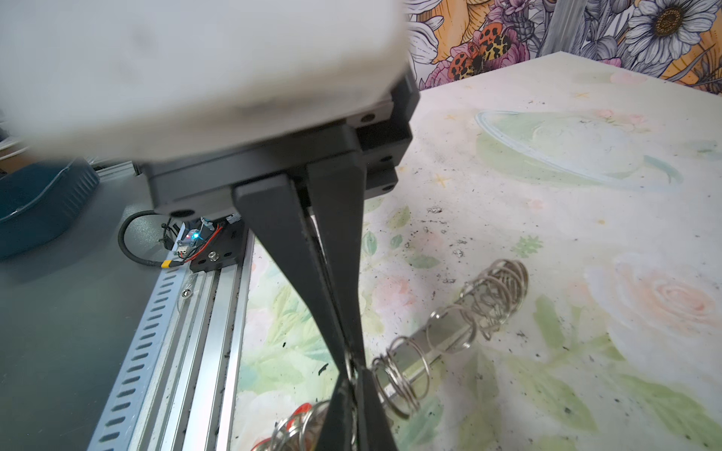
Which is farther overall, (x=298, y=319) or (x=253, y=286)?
(x=253, y=286)

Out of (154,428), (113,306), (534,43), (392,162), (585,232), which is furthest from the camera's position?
(534,43)

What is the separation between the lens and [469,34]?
1.888ft

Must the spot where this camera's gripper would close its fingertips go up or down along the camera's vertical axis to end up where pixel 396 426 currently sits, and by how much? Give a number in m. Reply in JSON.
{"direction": "down", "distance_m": 0.080}

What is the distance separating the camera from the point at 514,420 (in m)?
0.177

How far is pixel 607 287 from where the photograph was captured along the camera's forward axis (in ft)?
0.734

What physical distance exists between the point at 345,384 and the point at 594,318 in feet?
0.793

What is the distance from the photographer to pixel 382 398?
118 millimetres

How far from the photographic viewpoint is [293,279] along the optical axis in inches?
3.62

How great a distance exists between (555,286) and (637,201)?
155 mm

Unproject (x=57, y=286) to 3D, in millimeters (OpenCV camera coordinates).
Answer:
(-431, 64, 367)

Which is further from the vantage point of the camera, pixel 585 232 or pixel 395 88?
pixel 585 232

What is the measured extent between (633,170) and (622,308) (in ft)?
0.658

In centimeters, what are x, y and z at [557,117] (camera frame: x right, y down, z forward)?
(33.2, -18.5, 41.1)

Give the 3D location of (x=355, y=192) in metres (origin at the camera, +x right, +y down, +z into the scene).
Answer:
(0.001, -0.015, 0.090)

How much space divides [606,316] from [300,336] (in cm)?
26.6

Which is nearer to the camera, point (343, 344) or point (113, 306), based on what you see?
point (343, 344)

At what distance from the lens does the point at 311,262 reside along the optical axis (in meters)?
0.092

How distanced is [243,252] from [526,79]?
2.054 feet

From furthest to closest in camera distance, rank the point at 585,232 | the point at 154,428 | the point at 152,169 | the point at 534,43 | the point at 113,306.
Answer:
the point at 534,43 > the point at 113,306 > the point at 585,232 > the point at 154,428 > the point at 152,169

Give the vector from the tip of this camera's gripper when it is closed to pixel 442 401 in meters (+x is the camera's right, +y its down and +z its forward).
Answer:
(0.069, 0.066, 0.097)

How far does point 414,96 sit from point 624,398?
23.8 centimetres

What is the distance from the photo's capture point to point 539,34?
1.984 ft

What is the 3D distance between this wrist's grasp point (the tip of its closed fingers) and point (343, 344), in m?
0.013

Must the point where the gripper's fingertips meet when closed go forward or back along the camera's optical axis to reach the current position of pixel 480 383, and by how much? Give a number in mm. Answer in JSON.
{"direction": "forward", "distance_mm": 101}

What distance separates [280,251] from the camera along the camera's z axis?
0.293ft

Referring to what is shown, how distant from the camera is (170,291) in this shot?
0.320 m
